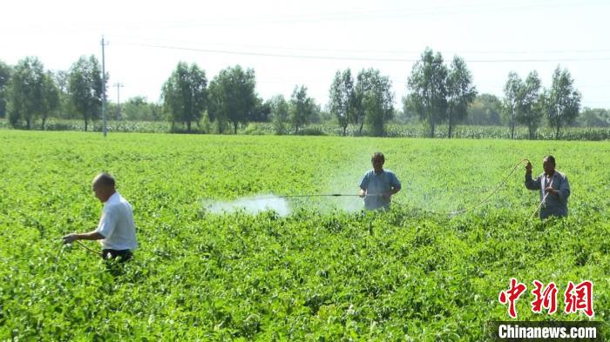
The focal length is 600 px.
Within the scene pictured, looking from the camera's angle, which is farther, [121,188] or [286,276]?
[121,188]

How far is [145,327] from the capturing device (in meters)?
5.20

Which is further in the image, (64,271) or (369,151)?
(369,151)

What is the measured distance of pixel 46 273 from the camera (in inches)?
254

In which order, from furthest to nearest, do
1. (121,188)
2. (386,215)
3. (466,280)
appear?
1. (121,188)
2. (386,215)
3. (466,280)

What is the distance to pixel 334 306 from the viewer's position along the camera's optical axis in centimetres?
629

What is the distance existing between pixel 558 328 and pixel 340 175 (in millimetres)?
16394

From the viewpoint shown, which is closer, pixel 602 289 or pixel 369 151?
pixel 602 289

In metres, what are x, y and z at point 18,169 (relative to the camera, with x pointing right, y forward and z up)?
(-9.98, 20.89, 0.06)

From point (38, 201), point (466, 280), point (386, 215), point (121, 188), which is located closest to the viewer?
point (466, 280)

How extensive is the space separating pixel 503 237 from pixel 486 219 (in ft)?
4.52

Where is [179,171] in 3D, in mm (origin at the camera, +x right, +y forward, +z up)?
(-4649, 22281, -32)

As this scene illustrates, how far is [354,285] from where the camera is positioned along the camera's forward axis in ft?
22.8

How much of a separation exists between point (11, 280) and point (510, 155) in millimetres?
31173

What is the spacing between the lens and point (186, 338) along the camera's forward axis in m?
5.08

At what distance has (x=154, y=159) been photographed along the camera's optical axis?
29.1 m

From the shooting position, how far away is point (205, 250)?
862cm

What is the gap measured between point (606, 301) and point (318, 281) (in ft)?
9.97

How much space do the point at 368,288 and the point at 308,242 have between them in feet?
7.75

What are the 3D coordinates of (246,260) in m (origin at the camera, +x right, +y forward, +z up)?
(-0.78, 7.97, -1.19)

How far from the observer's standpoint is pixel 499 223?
421 inches

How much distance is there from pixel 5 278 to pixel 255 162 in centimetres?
2161

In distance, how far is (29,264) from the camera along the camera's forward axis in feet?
21.9
